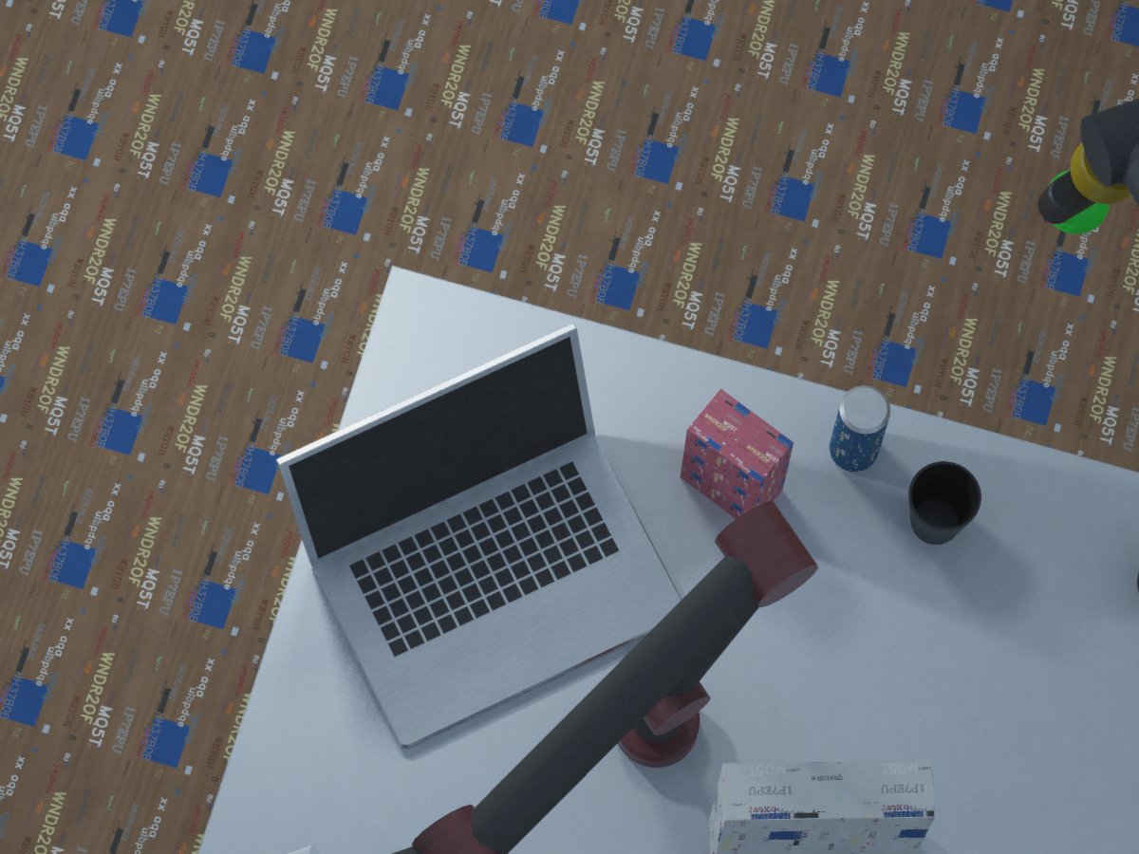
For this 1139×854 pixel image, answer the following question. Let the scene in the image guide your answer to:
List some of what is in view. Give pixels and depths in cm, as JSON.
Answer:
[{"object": "cup", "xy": [942, 501], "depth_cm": 372.3}, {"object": "box", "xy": [735, 456], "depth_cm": 357.2}]

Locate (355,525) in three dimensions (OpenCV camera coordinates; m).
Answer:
(-0.224, 0.103, 3.657)

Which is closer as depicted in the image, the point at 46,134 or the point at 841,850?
the point at 841,850

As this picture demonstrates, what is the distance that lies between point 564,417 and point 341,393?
0.832 m

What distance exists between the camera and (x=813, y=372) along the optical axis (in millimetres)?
4478

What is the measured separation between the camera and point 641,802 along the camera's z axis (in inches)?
142.33

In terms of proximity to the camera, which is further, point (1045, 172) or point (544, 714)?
point (1045, 172)

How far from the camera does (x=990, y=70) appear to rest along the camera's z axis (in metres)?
4.621

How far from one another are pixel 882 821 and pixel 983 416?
118.8cm

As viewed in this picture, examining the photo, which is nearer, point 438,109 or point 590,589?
point 590,589

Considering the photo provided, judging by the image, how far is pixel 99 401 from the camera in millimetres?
4451

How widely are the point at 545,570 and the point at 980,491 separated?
18.71 inches

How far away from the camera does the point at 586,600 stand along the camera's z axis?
3.673 meters

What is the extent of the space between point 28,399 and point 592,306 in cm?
73.2

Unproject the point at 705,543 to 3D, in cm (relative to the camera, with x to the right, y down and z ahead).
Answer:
(14.5, 12.3, 370.8)

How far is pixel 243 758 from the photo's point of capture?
3.624 meters

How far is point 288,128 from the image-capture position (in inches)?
180.27

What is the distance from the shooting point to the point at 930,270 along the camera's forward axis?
4527 mm
